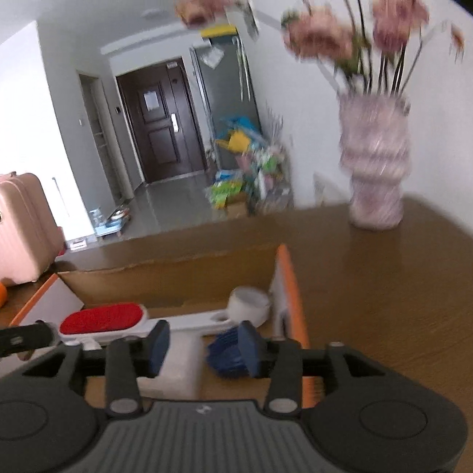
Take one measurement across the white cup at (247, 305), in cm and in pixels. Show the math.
Real span ≈ 4.5 cm
Edges: (228, 301), (269, 310)
Span in the image = √((269 − 228)² + (310 − 301)²) = 42 px
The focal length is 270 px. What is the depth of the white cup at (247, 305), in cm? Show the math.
Distance from the camera = focal length × real span ÷ span in the image = 270 × 4.5 ÷ 42 = 28.9 cm
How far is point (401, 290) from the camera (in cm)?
27.8
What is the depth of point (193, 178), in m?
4.348
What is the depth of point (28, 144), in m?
2.210
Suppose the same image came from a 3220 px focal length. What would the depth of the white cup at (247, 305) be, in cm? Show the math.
Distance from the camera = focal length × real span ÷ span in the image = 3220 × 4.5 ÷ 42 = 345.0 cm
